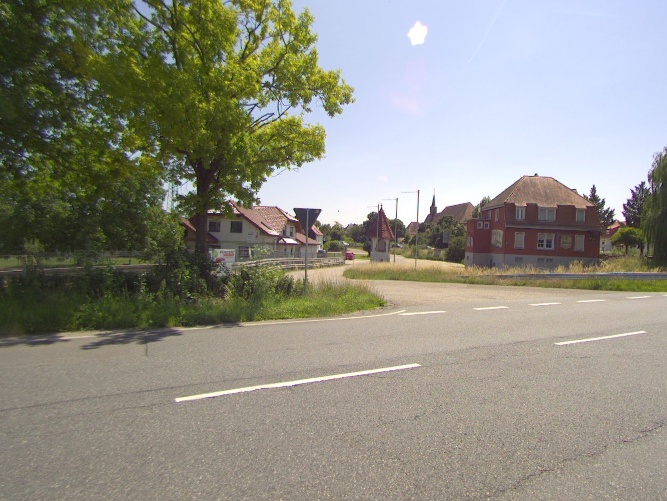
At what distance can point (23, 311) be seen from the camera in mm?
7808

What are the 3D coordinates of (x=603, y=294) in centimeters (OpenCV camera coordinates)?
(987, 154, 1494)

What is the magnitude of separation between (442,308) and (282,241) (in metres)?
45.4

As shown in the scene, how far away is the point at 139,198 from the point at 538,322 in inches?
1519

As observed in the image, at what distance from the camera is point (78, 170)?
15.8 m

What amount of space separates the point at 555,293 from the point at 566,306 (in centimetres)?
375

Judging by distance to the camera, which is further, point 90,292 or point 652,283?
point 652,283

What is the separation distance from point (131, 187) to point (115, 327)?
3131 centimetres

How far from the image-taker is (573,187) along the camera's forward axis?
61483mm

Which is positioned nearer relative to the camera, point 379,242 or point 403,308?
point 403,308

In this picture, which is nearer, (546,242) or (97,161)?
(97,161)

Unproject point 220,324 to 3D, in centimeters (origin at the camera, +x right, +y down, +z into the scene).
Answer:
(-215, 136, 824)

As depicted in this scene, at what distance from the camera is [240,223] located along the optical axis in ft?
167

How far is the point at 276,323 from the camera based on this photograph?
859cm

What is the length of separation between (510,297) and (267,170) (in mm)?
10430

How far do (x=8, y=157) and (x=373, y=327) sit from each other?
14241 millimetres

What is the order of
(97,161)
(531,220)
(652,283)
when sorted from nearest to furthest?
(97,161) → (652,283) → (531,220)

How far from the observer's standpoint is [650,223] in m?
47.4

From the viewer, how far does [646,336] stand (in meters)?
7.49

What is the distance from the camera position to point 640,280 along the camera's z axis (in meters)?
19.4

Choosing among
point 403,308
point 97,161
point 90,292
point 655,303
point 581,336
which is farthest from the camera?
point 97,161

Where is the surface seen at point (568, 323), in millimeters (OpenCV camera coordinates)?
(5042, 1504, 8784)

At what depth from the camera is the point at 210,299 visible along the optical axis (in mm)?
11369
